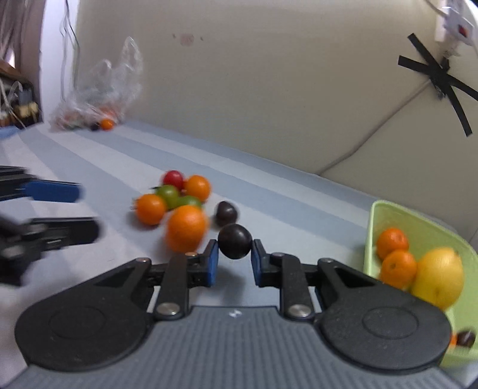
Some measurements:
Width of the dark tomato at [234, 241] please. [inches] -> 0.9 inches.
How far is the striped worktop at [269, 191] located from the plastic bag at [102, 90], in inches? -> 18.8 inches.
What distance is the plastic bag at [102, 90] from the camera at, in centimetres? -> 44.3 centimetres.
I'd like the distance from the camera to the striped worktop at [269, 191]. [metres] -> 0.309 metres.
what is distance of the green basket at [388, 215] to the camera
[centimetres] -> 20.6 centimetres.
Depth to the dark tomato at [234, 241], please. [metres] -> 0.133 metres.
